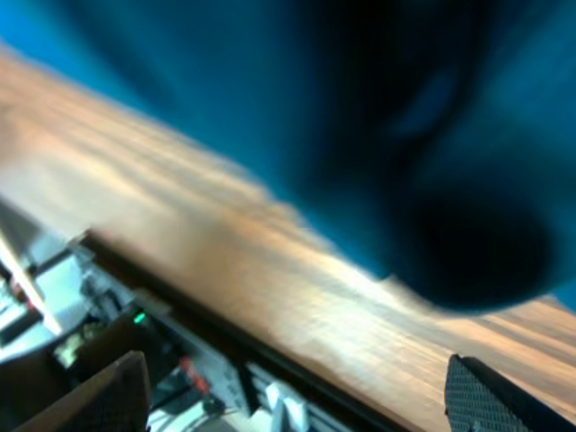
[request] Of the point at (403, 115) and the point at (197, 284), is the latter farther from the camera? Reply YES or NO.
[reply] YES
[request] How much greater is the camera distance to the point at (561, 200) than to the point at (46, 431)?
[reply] That's about 52 millimeters.
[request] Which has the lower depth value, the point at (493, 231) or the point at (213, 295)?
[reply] the point at (493, 231)
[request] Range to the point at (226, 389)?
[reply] The depth is 325 millimeters.
